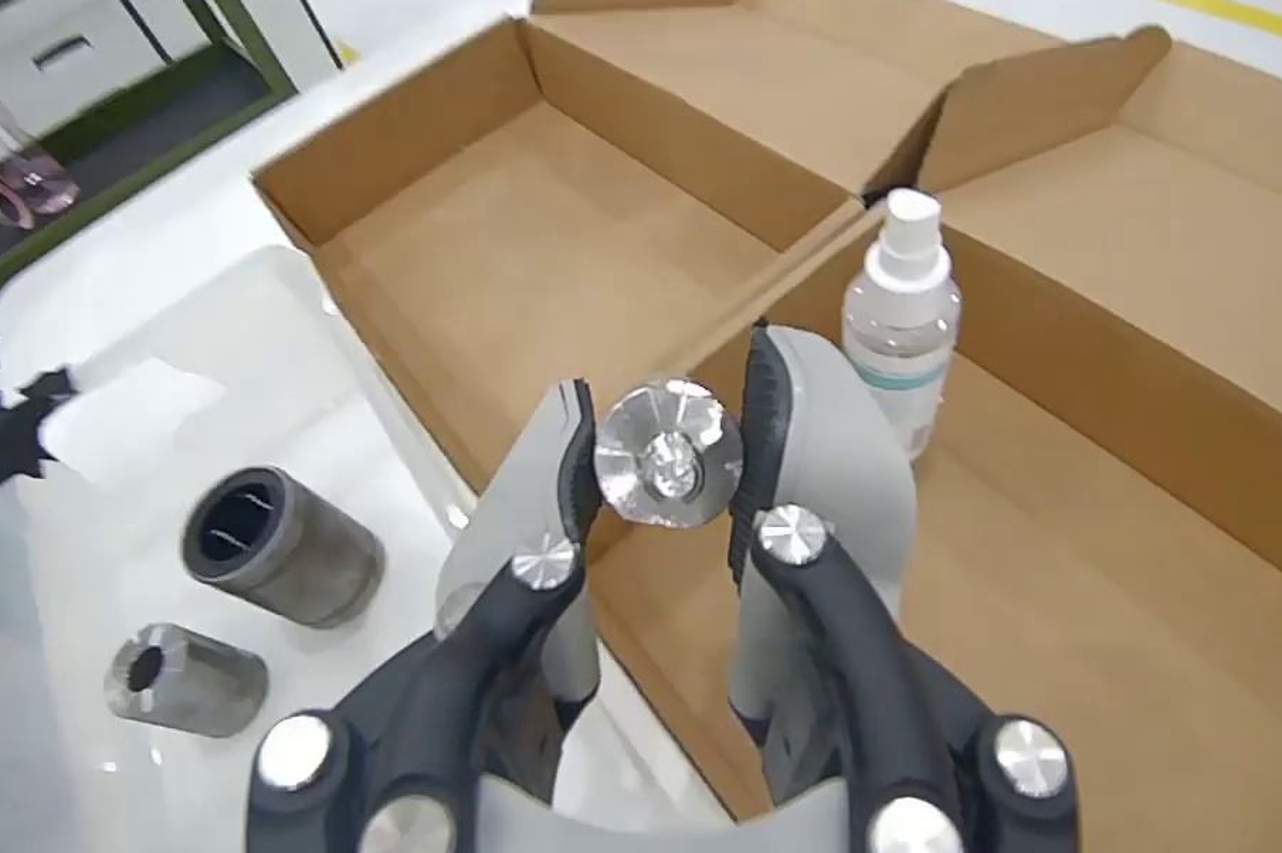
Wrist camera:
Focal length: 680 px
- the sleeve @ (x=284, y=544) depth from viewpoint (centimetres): 27
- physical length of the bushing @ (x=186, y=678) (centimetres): 6
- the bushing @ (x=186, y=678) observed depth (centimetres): 26
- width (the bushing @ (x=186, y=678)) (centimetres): 4
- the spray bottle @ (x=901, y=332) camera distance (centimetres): 22
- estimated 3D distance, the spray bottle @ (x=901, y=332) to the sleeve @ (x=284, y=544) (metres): 0.25
